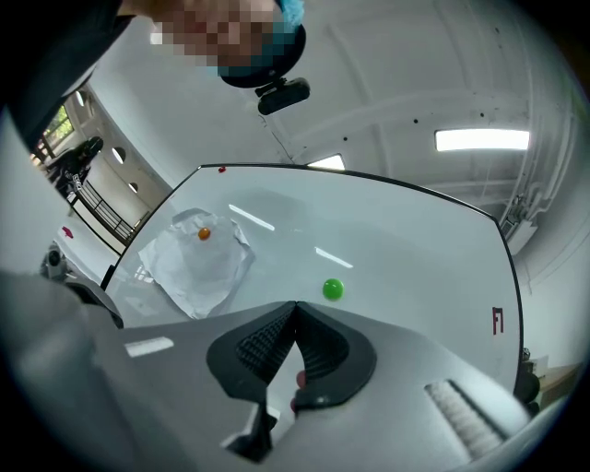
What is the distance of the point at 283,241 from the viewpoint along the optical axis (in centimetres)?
25.5

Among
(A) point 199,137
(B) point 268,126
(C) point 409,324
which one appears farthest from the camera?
(A) point 199,137

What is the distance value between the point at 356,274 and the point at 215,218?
32.9cm

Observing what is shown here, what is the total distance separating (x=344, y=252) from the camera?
228 millimetres

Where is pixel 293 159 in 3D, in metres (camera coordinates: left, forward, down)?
(0.048, 2.170, -1.222)

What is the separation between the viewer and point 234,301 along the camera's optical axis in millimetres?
199

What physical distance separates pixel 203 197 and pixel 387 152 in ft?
8.307

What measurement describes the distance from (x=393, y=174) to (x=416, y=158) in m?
0.478

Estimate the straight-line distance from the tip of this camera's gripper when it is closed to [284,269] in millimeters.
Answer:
118

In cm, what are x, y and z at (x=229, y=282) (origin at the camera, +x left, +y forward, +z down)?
(11.3, 21.2, 8.3)

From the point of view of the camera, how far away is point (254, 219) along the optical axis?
0.297 meters

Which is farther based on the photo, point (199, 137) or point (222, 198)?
point (199, 137)

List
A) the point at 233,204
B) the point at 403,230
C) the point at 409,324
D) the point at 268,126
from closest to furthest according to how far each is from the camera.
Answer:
the point at 409,324, the point at 403,230, the point at 233,204, the point at 268,126

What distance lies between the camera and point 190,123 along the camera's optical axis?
5.100 feet

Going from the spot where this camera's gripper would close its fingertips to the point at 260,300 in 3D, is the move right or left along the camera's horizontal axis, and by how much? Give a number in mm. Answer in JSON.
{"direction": "left", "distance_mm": 48}

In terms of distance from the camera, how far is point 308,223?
0.895ft

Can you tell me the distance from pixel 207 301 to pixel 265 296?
9.6cm

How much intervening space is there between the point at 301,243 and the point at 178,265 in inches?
10.47

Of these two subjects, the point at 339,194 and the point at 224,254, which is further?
the point at 339,194

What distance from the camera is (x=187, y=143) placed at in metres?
1.745

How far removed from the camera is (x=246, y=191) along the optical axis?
36.8cm

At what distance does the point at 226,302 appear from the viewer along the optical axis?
0.196 meters

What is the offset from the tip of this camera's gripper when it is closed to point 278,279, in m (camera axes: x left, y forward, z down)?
(0.021, 0.107, 0.022)

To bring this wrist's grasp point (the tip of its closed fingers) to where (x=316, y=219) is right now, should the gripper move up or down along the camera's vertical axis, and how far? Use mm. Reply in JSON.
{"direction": "up", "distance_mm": 79}

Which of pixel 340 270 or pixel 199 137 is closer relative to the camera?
pixel 340 270

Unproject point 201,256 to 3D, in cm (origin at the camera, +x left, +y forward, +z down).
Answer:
(19.7, 25.4, 5.0)

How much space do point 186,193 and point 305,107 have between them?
2305 millimetres
